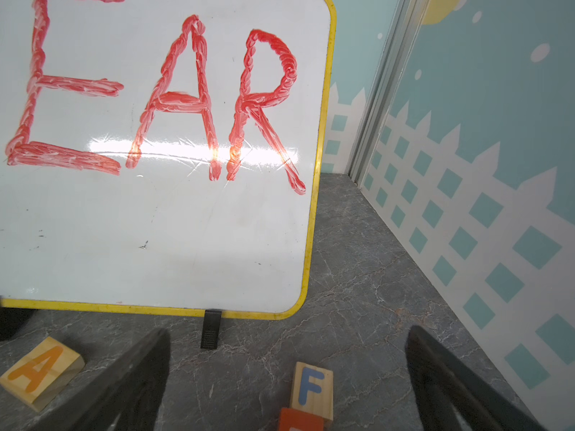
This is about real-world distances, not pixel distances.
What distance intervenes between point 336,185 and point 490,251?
26.5 cm

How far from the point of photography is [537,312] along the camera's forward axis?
237 millimetres

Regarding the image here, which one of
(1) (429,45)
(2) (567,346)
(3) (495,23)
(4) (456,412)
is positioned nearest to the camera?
(4) (456,412)

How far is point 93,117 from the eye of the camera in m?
0.192

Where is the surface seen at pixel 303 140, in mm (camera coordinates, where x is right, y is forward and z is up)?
(15, 221, 64)

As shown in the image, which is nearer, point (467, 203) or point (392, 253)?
point (467, 203)

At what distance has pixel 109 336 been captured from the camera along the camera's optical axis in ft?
0.650

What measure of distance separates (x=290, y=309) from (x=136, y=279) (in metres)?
0.131

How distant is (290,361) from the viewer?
20.8 centimetres

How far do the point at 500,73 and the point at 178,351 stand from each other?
0.421m

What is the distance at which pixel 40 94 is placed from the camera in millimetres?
185

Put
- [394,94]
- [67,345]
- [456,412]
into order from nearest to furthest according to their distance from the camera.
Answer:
1. [456,412]
2. [67,345]
3. [394,94]

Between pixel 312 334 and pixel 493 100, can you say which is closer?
pixel 312 334

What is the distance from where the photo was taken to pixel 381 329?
0.248 meters

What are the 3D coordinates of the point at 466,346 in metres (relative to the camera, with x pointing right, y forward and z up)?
(0.185, 0.252, -0.126)

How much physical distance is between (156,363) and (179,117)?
178 mm

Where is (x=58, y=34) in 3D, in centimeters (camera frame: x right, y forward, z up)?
(-18.1, 18.6, 13.3)

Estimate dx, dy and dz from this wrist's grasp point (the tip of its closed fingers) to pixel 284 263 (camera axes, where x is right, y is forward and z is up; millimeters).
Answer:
(-3, 120, 9)

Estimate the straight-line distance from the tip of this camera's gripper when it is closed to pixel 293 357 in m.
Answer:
0.132

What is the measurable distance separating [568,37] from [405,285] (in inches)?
10.59

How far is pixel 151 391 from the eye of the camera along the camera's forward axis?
0.082 meters

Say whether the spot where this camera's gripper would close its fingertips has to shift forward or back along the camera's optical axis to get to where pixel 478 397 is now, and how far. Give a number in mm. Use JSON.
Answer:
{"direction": "back", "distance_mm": 39}

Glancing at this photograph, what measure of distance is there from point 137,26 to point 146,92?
51 millimetres

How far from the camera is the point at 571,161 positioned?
21.2 cm

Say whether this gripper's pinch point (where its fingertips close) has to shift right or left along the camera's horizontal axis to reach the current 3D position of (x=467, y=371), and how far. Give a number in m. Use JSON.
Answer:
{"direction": "right", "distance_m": 0.048}

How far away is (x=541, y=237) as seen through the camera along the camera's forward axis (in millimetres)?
233

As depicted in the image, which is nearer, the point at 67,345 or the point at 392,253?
the point at 67,345
